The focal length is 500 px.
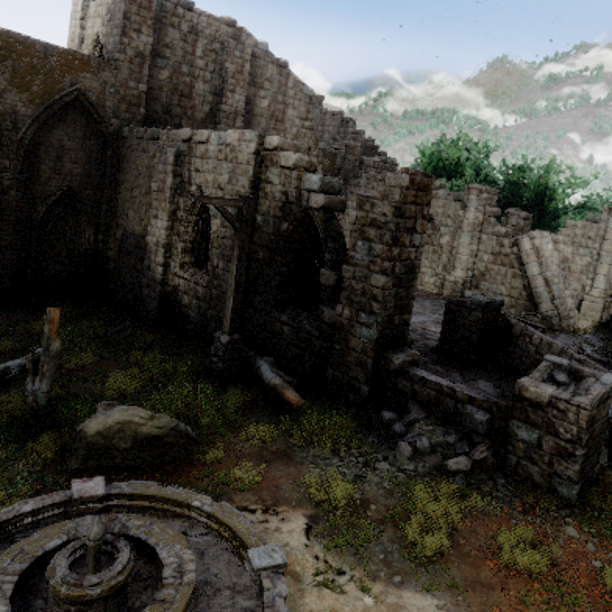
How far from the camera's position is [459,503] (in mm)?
8598

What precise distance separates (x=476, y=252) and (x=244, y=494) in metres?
19.8

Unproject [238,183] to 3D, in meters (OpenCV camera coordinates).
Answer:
(-2.00, -3.76, 14.98)

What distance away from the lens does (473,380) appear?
14211 mm

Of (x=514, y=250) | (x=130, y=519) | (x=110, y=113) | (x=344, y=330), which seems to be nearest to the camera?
(x=130, y=519)

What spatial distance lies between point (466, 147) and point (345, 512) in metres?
39.9

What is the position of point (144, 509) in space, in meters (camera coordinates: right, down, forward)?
(-2.16, 2.72, 7.41)

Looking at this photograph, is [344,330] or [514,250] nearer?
[344,330]

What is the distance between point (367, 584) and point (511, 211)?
2575cm

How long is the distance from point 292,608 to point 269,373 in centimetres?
650

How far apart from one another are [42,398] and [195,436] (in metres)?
2.97

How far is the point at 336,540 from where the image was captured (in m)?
7.41

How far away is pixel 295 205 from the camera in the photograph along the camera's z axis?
13712 mm

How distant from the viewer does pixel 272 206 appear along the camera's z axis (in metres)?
14.4

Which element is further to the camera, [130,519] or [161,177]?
[161,177]

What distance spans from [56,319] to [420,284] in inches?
840

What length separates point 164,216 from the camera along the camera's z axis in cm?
1825

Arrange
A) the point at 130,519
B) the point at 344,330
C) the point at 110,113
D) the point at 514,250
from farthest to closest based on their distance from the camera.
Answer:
the point at 514,250, the point at 110,113, the point at 344,330, the point at 130,519

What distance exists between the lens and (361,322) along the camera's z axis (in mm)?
11900

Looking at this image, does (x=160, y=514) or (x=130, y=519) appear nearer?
(x=130, y=519)

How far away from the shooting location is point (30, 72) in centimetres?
1831

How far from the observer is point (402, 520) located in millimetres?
8063

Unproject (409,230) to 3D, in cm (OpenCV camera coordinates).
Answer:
(245, -180, 1138)
